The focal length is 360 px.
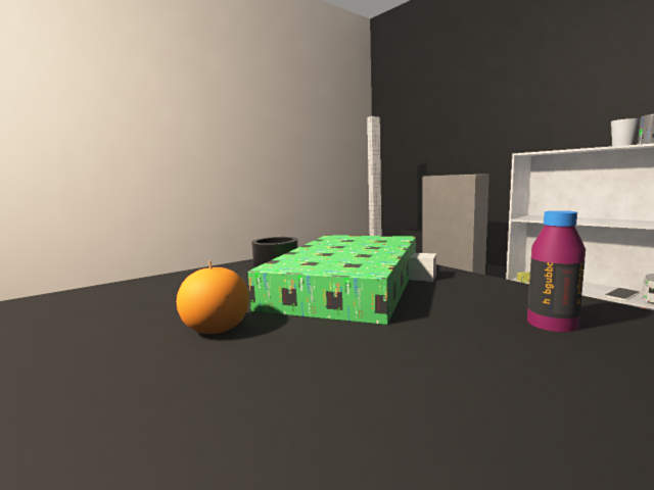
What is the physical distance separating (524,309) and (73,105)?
275.4 cm

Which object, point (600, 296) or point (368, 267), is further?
point (600, 296)

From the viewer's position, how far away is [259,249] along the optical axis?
71.6cm

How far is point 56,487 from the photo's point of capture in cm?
21.2

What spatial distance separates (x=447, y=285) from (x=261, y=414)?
0.38m

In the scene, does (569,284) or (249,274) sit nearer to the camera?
(569,284)

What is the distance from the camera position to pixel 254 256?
0.73 m

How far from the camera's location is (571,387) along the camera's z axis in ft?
0.94

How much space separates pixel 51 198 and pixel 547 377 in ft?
9.00

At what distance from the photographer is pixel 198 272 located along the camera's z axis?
411 millimetres

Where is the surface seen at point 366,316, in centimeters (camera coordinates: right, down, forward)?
(4.6, 8.5, 42.9)

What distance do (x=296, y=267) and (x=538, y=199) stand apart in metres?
1.74

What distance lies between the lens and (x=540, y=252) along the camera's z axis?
0.39 meters

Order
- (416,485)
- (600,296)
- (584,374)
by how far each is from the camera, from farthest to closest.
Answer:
(600,296), (584,374), (416,485)

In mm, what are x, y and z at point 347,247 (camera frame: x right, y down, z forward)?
(35, 4, 603)

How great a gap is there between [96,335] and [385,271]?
1.151ft

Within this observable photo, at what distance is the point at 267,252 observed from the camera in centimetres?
71.0

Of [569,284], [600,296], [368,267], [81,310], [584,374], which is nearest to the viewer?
[584,374]

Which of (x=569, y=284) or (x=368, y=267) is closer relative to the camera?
(x=569, y=284)

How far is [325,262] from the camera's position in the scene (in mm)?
502

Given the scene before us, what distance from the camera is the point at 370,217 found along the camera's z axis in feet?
8.60

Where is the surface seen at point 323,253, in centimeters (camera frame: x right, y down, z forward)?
(-0.6, 1.3, 56.3)

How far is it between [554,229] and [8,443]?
49.9cm
